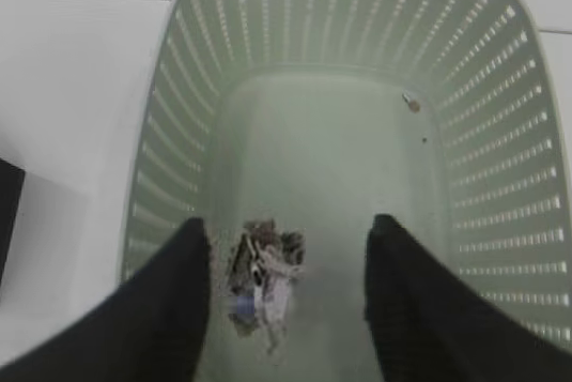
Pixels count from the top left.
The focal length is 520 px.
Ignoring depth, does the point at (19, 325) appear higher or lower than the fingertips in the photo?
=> Lower.
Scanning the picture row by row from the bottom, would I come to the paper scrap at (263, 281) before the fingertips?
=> Yes.
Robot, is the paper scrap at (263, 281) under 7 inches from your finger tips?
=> Yes.
